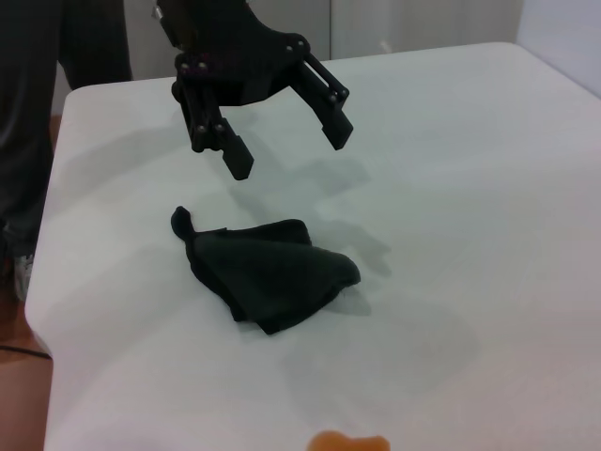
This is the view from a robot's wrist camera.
Q: Distance from point 413,239 to the cloth at 267,267? I need it in inches. Return JSON.
A: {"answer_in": 5.0}
Q: Distance from point 562,201 to point 237,321? I need it in inches. Return JSON.
A: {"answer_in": 11.6}
Q: Distance from point 359,348 to point 247,211? I need it in inches. Return JSON.
A: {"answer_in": 6.6}
Q: Distance from point 582,88 to point 362,366? I need it in inches. Return JSON.
A: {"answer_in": 18.5}
Q: What's nearer the camera in this picture, point 359,348 or point 562,201? Return JSON.
A: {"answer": "point 359,348"}
